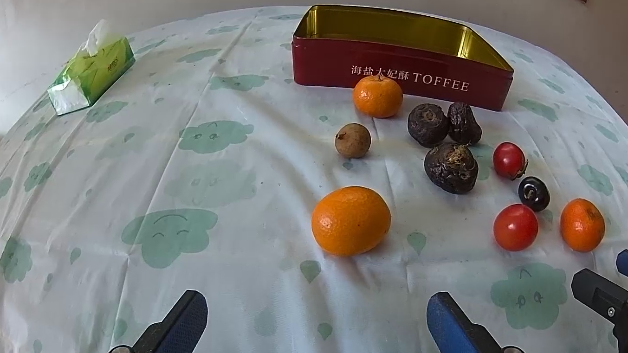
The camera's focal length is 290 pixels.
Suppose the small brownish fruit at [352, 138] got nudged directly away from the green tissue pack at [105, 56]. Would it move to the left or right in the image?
Right.
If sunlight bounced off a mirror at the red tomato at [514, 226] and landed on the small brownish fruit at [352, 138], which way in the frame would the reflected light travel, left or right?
Left.
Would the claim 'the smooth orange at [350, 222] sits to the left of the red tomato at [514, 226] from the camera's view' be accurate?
Yes.
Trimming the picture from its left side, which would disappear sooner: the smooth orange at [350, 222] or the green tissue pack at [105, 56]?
The green tissue pack.
